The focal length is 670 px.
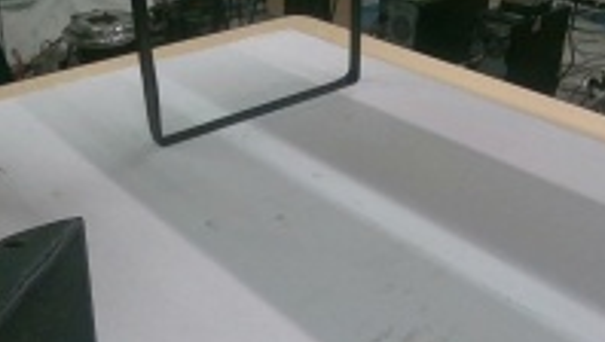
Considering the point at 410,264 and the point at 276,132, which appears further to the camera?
the point at 276,132

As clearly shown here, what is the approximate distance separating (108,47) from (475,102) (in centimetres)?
202.1

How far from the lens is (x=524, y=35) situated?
207.9 centimetres

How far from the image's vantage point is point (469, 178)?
418 mm

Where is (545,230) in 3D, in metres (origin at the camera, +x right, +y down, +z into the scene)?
(0.134, 0.033, 0.366)

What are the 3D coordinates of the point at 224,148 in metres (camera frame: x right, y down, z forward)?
(-0.053, -0.015, 0.451)

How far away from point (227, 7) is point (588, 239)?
2.36 metres

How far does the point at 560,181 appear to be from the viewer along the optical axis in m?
0.42

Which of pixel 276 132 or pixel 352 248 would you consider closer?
pixel 352 248

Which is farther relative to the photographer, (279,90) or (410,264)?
(279,90)

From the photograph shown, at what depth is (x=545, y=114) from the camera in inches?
20.22

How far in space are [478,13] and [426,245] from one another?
1956mm

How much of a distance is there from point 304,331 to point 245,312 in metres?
0.03

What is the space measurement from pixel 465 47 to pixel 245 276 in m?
1.99

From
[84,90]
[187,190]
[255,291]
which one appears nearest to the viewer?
[255,291]

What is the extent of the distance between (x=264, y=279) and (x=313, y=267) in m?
0.03

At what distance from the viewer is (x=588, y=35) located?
2956 millimetres

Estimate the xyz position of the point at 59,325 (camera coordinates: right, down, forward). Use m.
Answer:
(-0.031, 0.020, 0.084)

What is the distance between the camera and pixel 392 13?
6.888ft

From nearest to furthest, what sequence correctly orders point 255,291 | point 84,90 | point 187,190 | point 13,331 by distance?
point 13,331 → point 255,291 → point 187,190 → point 84,90

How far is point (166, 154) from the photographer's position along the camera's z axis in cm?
44.3

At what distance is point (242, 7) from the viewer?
2.59 m

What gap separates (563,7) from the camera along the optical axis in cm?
213.9
